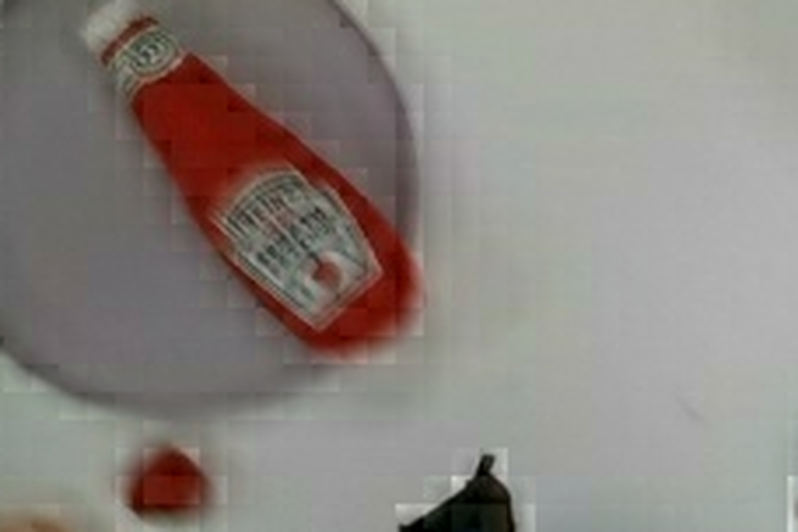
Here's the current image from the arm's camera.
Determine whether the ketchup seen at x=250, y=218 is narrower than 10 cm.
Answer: Yes
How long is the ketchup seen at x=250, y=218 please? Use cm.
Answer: 21.5
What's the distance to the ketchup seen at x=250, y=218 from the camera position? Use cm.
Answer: 52.5
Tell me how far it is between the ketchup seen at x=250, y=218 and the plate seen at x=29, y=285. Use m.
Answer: 0.123
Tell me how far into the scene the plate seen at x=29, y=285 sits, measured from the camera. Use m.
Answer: 0.549
